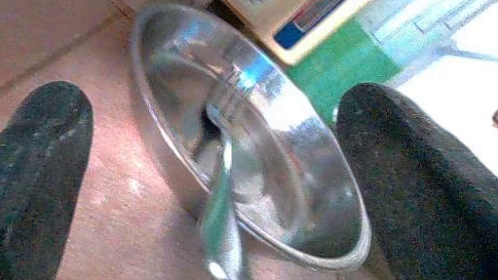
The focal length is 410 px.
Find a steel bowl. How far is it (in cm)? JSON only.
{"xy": [296, 192], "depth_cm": 23.9}
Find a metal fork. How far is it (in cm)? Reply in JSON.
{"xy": [219, 204], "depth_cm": 15.5}
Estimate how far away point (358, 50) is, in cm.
31.1
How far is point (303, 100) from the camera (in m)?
0.275
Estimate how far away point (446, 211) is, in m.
0.066
